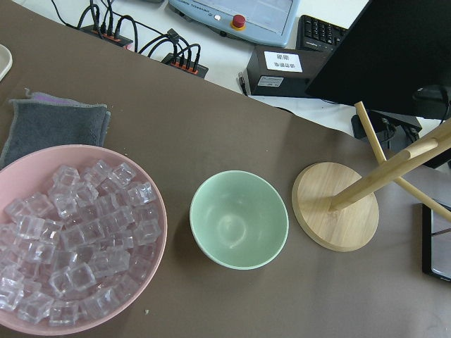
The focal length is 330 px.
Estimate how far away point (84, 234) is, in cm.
38.6
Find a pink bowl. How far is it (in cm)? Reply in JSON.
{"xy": [27, 176], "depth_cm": 37.2}
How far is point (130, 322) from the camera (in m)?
0.40
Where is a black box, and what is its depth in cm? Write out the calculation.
Location: (285, 80)
Edges: (283, 96), (289, 49)
Span in the image = sqrt((289 - 283)**2 + (96 - 49)**2) = 47 px
Real span ~ 10.1 cm
Distance = focal length * real span / span in the image = 330 * 10.1 / 47 = 70.9 cm
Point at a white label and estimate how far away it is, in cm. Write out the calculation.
Location: (277, 61)
Edges: (265, 60), (300, 63)
Span in the image = sqrt((300 - 265)**2 + (63 - 60)**2) = 35 px
Real span ~ 7.9 cm
Distance = focal length * real span / span in the image = 330 * 7.9 / 35 = 74.5 cm
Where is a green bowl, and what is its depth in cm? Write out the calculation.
Location: (238, 216)
Edges: (216, 175), (261, 265)
Span in the image = sqrt((261 - 216)**2 + (265 - 175)**2) = 101 px
Real span ~ 13.3 cm
Distance = focal length * real span / span in the image = 330 * 13.3 / 101 = 43.5 cm
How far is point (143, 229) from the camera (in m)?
0.37
